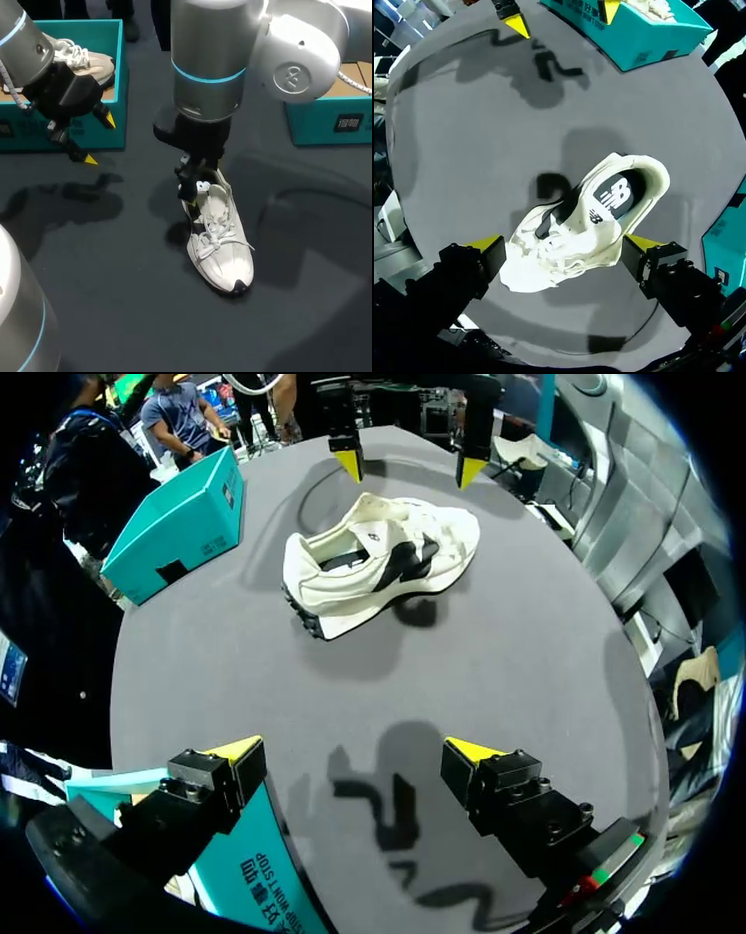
The point at 512,573 or the point at 423,795: which one is farther away from the camera? the point at 512,573
Compared to the point at 541,661, how much farther from the lens is the point at 539,578? 5.3 centimetres
The sneaker at 380,560 — depth? 23.7 centimetres
For this photo, is the point at 372,853 or the point at 520,544 closer to the camera? the point at 372,853
depth from camera for the point at 486,556 33.5 centimetres
How far do you reckon the point at 423,795 is from the sneaker at 380,560? 24.2 centimetres
